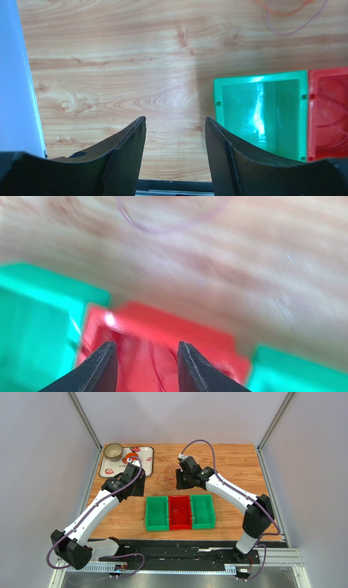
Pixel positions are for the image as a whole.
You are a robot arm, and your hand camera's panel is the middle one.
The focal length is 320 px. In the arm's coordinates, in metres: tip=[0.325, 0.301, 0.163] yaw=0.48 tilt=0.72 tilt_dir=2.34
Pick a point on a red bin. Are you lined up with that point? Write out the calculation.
Red bin: pixel (161, 332)
Going straight down, the gripper lands at: (188, 299)
Offset right in the image ≈ -0.008 m
Offset up in the image ≈ -0.011 m
Image right, in the arm's axes = (cos(yaw), sin(yaw)) = (cos(0.48), sin(0.48)) = (0.887, 0.462)
Image up, in the arm's axes = (-sin(yaw), cos(yaw)) = (-0.462, 0.887)
Move = offset right * image right + offset up * image up = -0.008 * (0.887, 0.462) + (-0.011) * (-0.462, 0.887) = (-0.002, -0.013) m
New position = tip + move = (0.325, 0.301) + (-0.002, -0.013) = (0.323, 0.288) m
Distance to move = sqrt((-0.002)^2 + (-0.013)^2) = 0.013 m
Lined up (within 0.02 m)? 0.013 < 0.02, so yes
